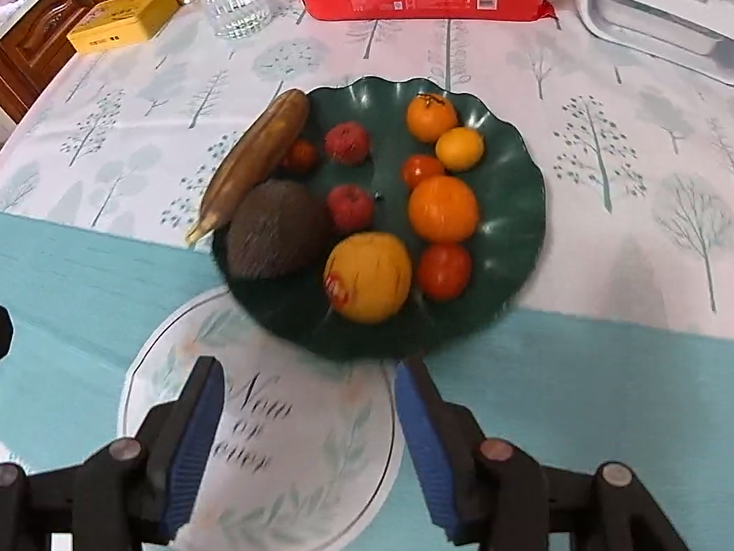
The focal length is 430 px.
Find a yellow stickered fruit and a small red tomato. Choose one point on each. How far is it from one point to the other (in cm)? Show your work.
Yellow stickered fruit: at (367, 276), depth ≈ 23.2 cm
Small red tomato: at (445, 264), depth ≈ 25.0 cm
Offset in the image plane ≈ 5.1 cm
Depth offset = 25.0 − 23.2 = 1.8 cm
Straight-line distance = √(offset in the image plane² + depth offset²) = √(5.1² + 1.8²) = 5.4 cm
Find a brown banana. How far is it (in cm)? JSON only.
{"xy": [255, 157], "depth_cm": 28.9}
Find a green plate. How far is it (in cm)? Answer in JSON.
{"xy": [507, 182], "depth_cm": 28.0}
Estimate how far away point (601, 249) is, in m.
0.255
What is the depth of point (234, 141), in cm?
39.1
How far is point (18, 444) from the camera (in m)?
0.290
